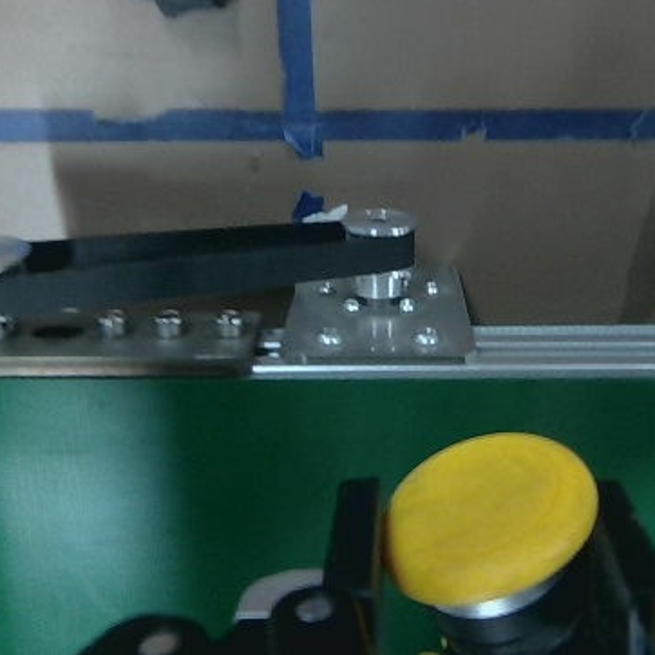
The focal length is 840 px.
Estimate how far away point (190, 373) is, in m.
0.202
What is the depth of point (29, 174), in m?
0.259
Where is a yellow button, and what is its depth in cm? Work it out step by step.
Pixel: (494, 514)
Endpoints: (386, 540), (596, 493)
Apparent size = √((596 - 386)² + (540 - 493)²) = 215 px
True size ≈ 3.6 cm
Distance = focal length × true size / apparent size = 840 × 3.6 / 215 = 14.1 cm
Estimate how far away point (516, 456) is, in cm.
14.9
